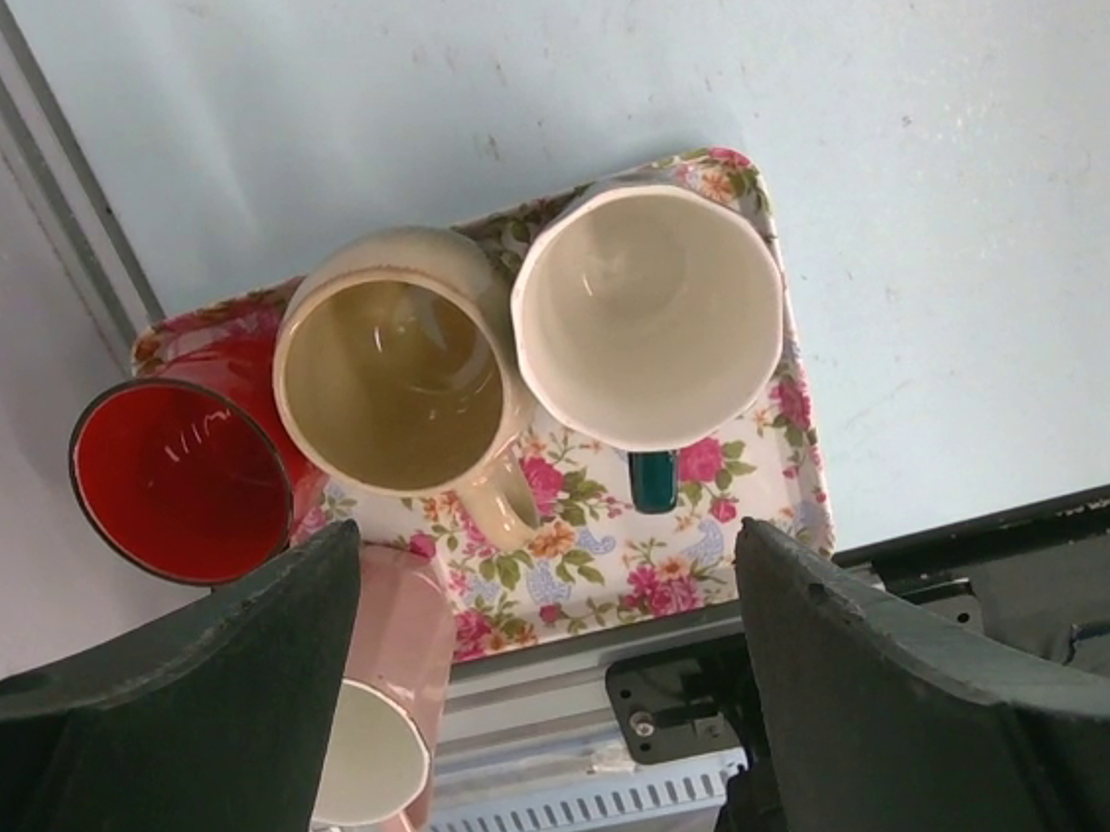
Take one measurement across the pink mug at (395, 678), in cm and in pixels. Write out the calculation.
Actual size ≈ 12.1 cm
Edge pixels: (369, 822), (418, 557)
Apparent size = √((418 - 369)² + (822 - 557)²) = 269 px
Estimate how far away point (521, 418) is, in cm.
27.8
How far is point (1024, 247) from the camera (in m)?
0.33
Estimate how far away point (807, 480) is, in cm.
36.5
